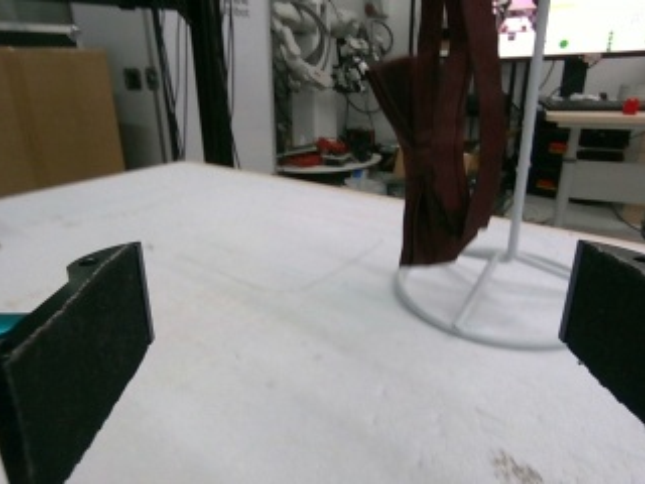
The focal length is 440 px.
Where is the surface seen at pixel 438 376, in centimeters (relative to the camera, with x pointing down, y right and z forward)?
(6.9, 6.0, 22.8)

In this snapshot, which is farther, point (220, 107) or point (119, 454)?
point (220, 107)

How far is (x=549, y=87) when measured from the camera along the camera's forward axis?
106.54 inches

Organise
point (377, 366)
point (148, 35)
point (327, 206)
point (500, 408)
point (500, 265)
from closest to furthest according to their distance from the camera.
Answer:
point (500, 408)
point (377, 366)
point (500, 265)
point (327, 206)
point (148, 35)

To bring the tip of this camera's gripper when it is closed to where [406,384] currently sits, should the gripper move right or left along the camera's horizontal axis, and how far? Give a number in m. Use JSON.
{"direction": "right", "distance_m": 0.037}

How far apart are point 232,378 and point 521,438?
138 mm

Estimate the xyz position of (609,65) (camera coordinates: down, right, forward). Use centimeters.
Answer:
(-99.5, 161.7, 250.2)

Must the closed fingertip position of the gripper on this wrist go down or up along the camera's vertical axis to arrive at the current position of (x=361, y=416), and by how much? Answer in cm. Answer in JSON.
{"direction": "down", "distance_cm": 7.4}

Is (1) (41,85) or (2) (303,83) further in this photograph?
(2) (303,83)

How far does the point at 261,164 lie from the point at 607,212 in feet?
6.417

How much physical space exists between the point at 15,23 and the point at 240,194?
6.571 ft

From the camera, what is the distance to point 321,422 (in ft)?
0.655

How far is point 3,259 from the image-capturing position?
0.375 m

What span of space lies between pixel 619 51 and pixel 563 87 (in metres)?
0.211

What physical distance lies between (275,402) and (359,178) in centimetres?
296.9

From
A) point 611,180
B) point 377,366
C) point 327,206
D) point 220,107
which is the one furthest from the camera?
point 611,180

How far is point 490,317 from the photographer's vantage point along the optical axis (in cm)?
27.9

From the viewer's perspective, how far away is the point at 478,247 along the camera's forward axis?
14.99 inches

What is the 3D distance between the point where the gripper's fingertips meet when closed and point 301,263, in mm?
245

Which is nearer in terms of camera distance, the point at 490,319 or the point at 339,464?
the point at 339,464

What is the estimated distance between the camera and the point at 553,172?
2.539m

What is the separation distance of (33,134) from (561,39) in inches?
79.18

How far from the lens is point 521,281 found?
32.2 cm

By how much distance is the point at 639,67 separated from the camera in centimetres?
242.0

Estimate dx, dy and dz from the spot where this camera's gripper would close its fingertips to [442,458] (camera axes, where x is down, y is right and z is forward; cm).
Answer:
(8.3, 4.4, 6.9)

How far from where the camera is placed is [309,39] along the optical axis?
3125 mm

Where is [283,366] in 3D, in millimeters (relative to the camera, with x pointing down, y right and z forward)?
(67, -21, 237)
